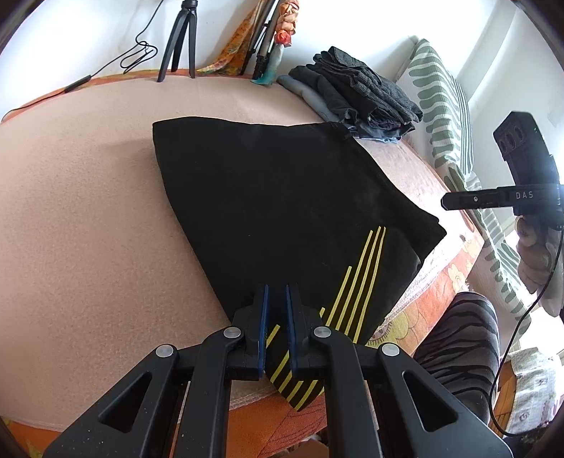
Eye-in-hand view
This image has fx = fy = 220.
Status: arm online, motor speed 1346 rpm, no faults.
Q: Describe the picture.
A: A black cloth with yellow stripes lies on a covered table in front of black gripper fingers, with folded dark clothes, a small tripod and another gripper around it.
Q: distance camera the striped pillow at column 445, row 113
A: 520 millimeters.
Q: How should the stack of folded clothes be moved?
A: Support it from underneath and keep it level so the clothes stay folded.
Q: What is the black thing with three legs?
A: A small tripod
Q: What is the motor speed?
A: 1346 rpm
